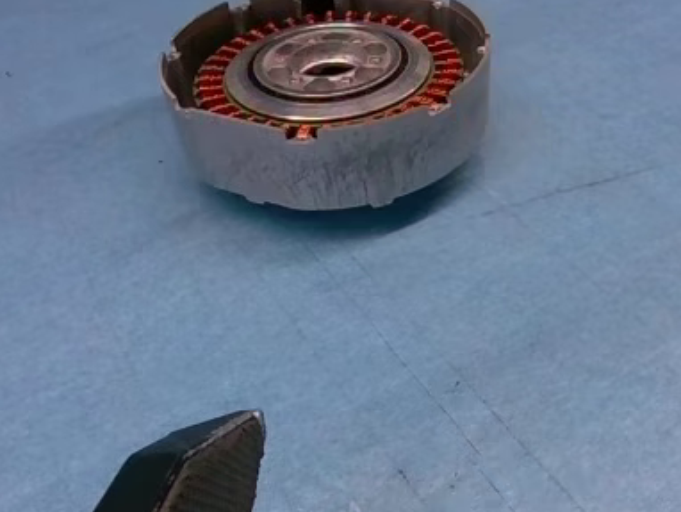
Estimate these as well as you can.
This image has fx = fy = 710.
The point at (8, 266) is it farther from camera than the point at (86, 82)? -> No
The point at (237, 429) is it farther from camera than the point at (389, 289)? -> No
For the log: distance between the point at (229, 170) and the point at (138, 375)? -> 2.3 inches
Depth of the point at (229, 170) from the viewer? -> 7.6 inches
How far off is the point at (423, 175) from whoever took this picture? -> 7.4 inches
